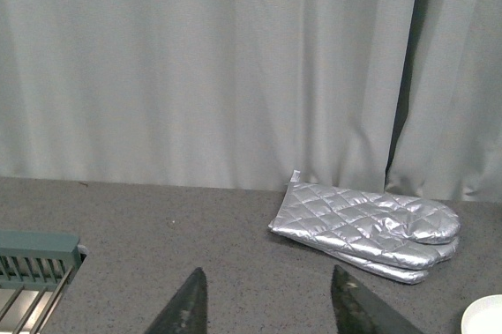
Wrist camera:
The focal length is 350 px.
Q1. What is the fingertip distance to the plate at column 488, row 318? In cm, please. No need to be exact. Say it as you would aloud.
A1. Forty-five centimetres

